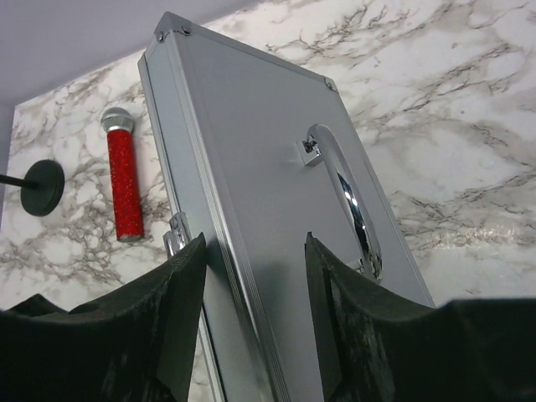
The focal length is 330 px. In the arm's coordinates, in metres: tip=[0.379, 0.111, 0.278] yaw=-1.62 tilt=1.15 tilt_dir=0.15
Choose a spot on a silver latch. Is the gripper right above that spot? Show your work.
Silver latch: pixel (177, 238)
Where the gripper would land: (257, 246)
Offset right in the picture ≈ -0.042 m
Offset up in the picture ≈ 0.005 m
Picture right, in the arm's axes = (cos(yaw), sin(yaw)) = (cos(-1.62), sin(-1.62)) = (-0.049, -0.999)
Picture up, in the arm's axes = (-sin(yaw), cos(yaw)) = (0.999, -0.049)
Move = offset right * picture right + offset up * picture up = -0.042 * (-0.049, -0.999) + 0.005 * (0.999, -0.049) = (0.007, 0.042) m
Goal = tip + move = (0.379, 0.111) + (0.007, 0.042) = (0.386, 0.153) m
Distance to move = sqrt(0.007^2 + 0.042^2) = 0.043 m
Lined up (within 0.02 m)? 0.043 >= 0.02, so no
